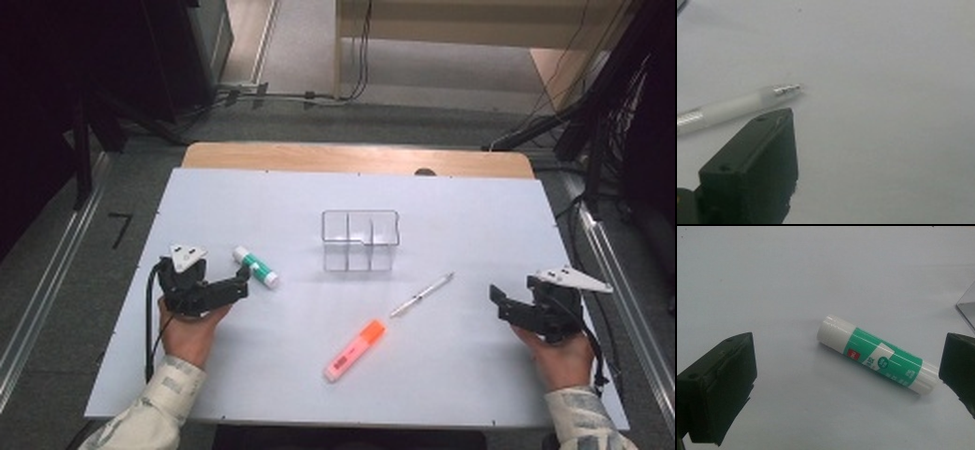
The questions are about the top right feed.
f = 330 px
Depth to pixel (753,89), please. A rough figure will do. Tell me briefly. It's 20 centimeters away.
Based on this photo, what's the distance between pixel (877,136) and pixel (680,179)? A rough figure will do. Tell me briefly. It's about 10 centimeters.
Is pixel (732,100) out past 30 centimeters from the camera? No.
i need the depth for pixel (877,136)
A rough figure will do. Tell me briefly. Depth: 17 centimeters.
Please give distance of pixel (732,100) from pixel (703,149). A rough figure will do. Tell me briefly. It comes to 3 centimeters.
